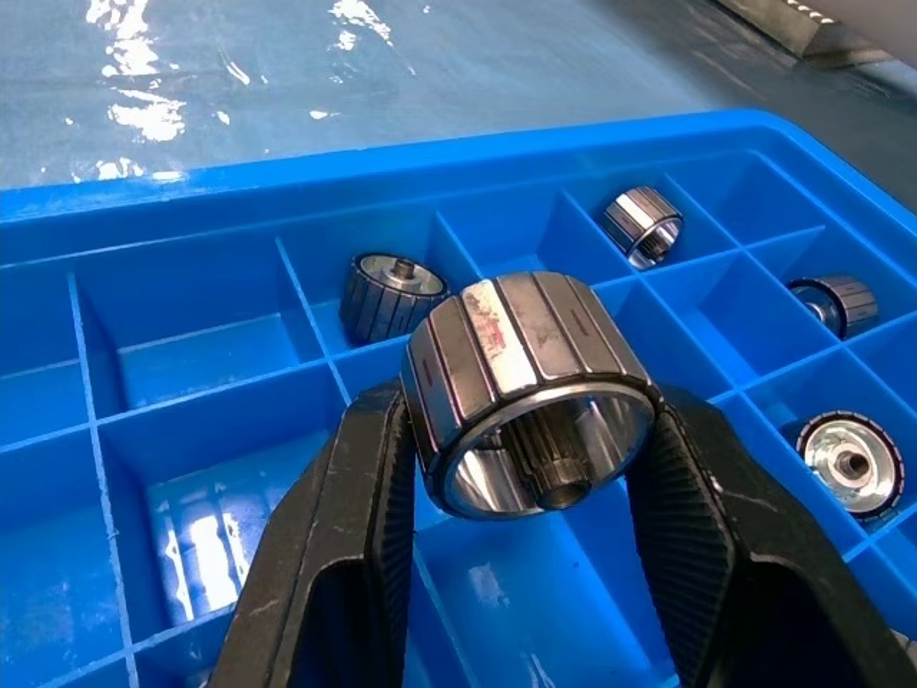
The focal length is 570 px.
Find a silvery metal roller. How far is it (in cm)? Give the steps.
Location: (641, 221)
Edge pixels: (616, 198), (668, 250)
Span in the image = √((668 - 616)² + (250 - 198)²) = 74 px
Real span ≈ 3.1 cm
Distance from the camera = focal length · real span / span in the image = 570 · 3.1 / 74 = 23.9 cm
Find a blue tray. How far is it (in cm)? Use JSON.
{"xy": [179, 366], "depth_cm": 17.0}
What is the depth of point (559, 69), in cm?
37.4
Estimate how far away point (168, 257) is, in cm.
15.3
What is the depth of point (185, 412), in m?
0.13
